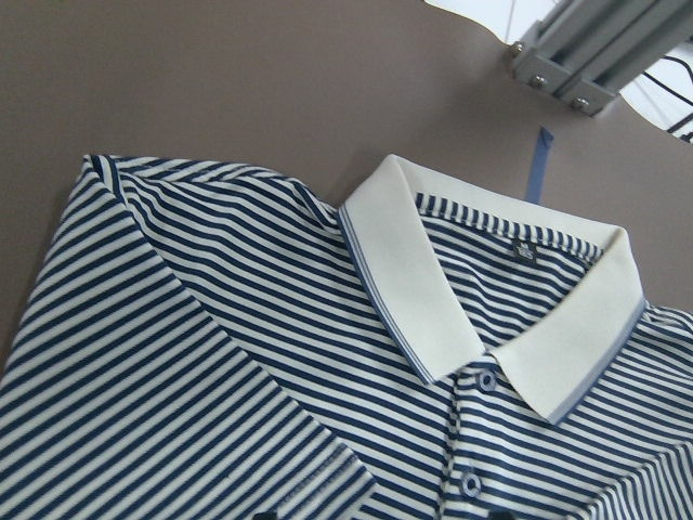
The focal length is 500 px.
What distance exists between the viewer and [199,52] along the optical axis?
263 mm

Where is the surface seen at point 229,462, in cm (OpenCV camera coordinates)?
(-4.6, 7.8, 19.7)

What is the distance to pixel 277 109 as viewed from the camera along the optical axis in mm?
267

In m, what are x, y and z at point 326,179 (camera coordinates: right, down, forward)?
(-0.011, -0.044, 0.264)

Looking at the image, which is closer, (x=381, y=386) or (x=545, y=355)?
(x=381, y=386)

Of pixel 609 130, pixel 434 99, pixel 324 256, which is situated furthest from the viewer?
pixel 609 130

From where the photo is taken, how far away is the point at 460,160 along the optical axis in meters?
0.296

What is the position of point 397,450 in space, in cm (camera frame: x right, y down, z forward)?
(2.3, 8.3, 22.3)

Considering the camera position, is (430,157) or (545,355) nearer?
(545,355)

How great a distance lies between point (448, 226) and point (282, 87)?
0.383ft

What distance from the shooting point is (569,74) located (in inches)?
12.24

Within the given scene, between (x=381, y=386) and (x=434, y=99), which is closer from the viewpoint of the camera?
(x=381, y=386)

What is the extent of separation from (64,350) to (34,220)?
60 mm

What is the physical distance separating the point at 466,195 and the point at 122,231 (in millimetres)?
172

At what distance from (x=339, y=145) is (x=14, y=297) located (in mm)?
166

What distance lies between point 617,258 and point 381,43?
0.188 meters

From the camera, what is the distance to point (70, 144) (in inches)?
8.91

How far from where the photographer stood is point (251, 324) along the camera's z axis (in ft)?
0.726

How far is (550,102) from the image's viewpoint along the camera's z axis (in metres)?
0.333

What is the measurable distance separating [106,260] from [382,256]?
0.398ft

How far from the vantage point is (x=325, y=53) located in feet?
0.947

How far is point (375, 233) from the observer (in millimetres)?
244

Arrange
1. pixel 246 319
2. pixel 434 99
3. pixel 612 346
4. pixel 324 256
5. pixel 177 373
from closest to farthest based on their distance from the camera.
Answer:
pixel 177 373 < pixel 246 319 < pixel 324 256 < pixel 612 346 < pixel 434 99
